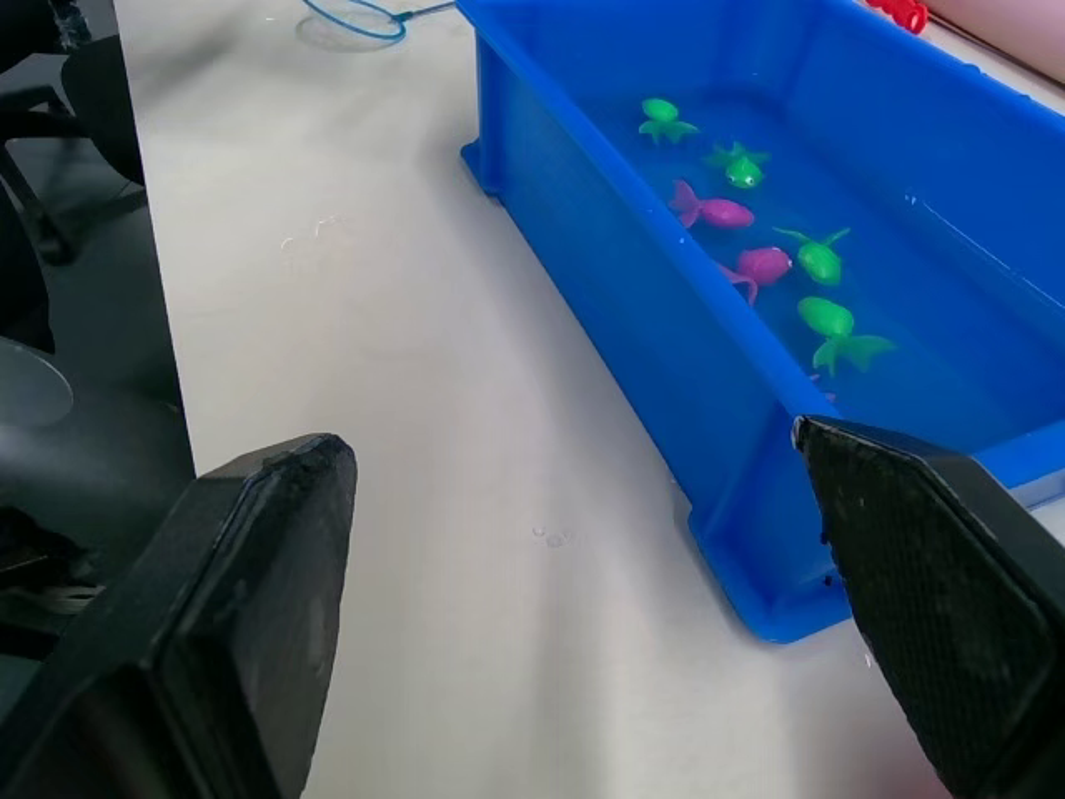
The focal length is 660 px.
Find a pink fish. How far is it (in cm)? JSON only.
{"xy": [719, 212], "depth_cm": 30.2}
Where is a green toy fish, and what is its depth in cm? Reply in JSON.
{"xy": [663, 117], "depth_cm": 34.6}
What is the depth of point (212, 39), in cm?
45.2
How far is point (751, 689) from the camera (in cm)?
19.1
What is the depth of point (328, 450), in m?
0.086
